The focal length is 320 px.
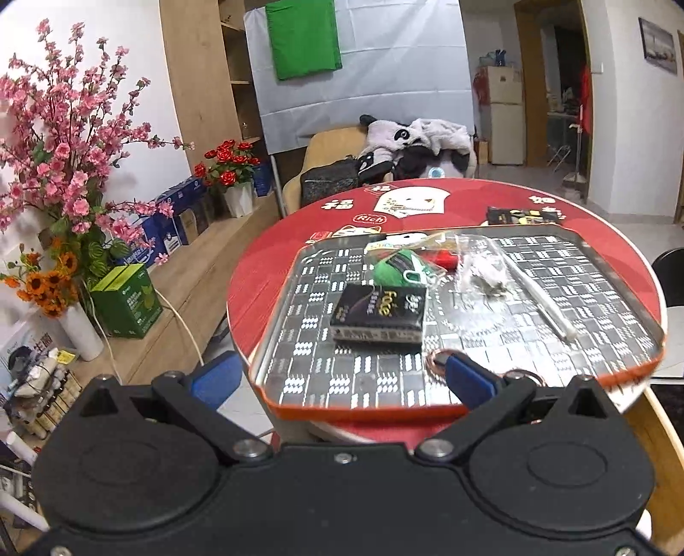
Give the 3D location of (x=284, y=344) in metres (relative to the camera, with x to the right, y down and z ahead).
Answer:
(-0.044, 0.049, 0.231)

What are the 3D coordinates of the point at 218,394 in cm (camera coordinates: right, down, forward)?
(-4.8, 4.5, 11.1)

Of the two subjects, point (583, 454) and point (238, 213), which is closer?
point (583, 454)

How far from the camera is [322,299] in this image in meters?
0.275

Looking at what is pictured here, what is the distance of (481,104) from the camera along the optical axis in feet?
11.739

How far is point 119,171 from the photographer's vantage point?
114.2 centimetres

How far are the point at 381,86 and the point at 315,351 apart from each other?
69.72 inches

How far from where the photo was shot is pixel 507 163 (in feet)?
12.146

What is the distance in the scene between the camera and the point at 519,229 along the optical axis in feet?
1.036

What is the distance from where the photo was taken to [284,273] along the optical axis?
0.321 m

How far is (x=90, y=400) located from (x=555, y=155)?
477.6cm

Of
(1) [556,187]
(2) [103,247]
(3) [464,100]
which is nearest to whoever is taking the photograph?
(2) [103,247]

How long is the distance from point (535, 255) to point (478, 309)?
0.375ft

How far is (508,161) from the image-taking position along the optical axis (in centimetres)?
368.5

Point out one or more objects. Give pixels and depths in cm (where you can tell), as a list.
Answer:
- clear bag [481,274]
- black packet [378,314]: 21.5 cm
- white pen [543,300]: 21.7 cm
- tray [620,371]
- green pouch [396,267]: 26.1 cm
- round red table [274,265]: 33.9 cm

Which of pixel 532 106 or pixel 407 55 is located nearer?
pixel 407 55

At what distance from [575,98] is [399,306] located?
184.47 inches

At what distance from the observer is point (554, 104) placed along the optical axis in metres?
3.204
